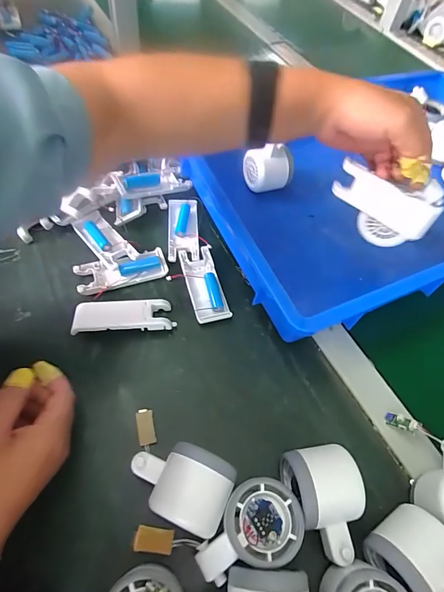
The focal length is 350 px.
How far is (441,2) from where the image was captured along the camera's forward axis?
0.867 m

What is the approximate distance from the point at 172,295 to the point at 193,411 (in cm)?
14.2

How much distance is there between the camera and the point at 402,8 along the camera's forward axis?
2.772 feet

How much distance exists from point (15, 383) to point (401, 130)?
1.273ft

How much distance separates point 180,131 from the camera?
0.311 m

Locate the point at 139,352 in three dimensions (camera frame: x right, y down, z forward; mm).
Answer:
(-90, 61, 381)

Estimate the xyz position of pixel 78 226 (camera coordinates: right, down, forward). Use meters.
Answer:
(-0.187, -0.090, 0.455)

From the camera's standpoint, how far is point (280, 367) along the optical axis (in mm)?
384

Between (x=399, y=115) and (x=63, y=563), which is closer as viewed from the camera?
(x=63, y=563)

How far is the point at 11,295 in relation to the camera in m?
0.410

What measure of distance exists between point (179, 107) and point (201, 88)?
0.023 metres

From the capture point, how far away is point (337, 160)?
514 millimetres

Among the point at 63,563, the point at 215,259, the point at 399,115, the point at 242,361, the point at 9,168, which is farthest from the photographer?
the point at 215,259

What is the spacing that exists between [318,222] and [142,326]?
0.286 m

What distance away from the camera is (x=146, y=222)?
484 mm

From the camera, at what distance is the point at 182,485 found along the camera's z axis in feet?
0.891

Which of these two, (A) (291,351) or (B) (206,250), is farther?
(B) (206,250)

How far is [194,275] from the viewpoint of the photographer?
436 mm

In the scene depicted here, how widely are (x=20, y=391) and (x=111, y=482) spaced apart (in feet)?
0.368

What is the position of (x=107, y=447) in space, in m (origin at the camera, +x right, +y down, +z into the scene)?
(-0.107, 0.141, 0.326)

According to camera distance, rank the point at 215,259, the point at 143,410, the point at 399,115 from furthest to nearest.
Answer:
the point at 215,259 > the point at 143,410 > the point at 399,115

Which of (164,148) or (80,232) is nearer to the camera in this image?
(164,148)

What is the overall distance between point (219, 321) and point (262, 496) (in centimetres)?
18.5
